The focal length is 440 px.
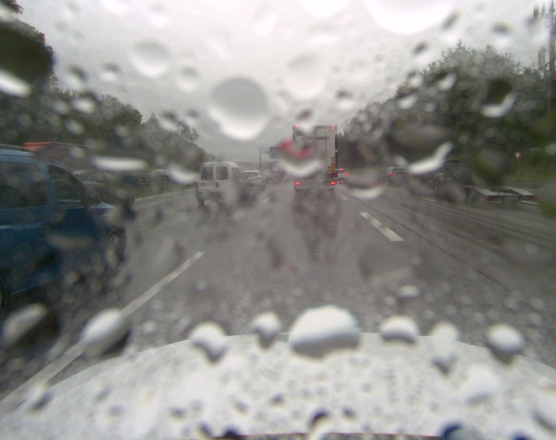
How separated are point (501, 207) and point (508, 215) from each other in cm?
40

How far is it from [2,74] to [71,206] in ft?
186

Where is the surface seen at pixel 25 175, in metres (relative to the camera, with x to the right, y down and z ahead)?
(-2.77, -0.51, 5.05)

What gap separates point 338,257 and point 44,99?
2888 inches

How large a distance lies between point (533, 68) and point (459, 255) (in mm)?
66148

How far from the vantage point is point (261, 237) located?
9.90 meters

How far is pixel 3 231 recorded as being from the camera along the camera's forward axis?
4.45 meters

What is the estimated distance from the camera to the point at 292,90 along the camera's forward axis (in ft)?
79.6

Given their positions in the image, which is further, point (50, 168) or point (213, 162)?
point (213, 162)

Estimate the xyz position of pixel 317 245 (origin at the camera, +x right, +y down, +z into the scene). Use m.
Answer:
(2.40, 1.38, 25.56)

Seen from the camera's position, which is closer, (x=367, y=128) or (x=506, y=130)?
(x=367, y=128)

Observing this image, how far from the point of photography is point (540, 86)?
59.1 m

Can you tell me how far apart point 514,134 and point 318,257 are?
1581 inches

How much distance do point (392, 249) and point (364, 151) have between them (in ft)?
56.5

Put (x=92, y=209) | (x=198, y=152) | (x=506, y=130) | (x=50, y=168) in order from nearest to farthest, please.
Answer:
(x=50, y=168) < (x=92, y=209) < (x=198, y=152) < (x=506, y=130)

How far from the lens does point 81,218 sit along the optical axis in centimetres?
601

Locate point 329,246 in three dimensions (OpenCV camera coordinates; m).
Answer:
(3.04, 1.41, 25.30)

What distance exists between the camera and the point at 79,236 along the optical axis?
232 inches

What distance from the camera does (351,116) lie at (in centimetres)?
2441

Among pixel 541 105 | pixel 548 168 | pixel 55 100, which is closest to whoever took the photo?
pixel 548 168

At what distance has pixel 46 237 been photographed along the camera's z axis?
5175mm

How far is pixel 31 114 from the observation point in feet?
241

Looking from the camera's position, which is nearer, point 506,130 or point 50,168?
point 50,168
